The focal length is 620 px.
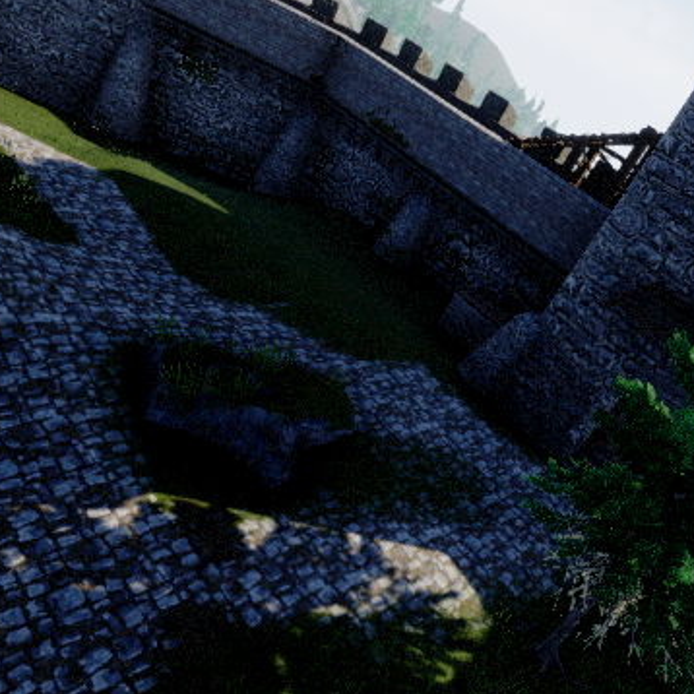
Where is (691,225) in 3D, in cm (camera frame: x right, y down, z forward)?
(974, -343, 1653)

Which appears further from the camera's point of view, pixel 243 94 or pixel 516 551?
pixel 243 94

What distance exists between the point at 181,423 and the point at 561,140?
1785 centimetres

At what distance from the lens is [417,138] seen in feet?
86.0

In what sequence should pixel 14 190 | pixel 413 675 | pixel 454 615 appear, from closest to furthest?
pixel 413 675 < pixel 454 615 < pixel 14 190

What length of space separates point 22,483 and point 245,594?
171 inches

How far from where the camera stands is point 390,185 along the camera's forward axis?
28142mm

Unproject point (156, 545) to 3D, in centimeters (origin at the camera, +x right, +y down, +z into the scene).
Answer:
(-332, 350, 1154)

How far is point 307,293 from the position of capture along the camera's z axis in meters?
21.3

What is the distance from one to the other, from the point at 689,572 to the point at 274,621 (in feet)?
22.5

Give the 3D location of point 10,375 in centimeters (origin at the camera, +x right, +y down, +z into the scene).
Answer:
(-661, 53, 1309)

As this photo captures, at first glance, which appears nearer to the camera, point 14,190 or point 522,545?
point 522,545

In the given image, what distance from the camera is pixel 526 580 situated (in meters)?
14.6

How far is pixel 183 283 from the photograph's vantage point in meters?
18.6

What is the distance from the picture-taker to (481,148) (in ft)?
79.3

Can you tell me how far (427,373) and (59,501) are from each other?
11846mm

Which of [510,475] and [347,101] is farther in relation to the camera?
[347,101]

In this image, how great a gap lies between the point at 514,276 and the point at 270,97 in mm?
15506

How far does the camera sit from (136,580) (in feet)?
35.8

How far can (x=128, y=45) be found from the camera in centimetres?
2935

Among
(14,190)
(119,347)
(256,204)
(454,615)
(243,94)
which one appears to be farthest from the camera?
(243,94)

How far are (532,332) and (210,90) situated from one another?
20.6 metres

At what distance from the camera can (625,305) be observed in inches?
688
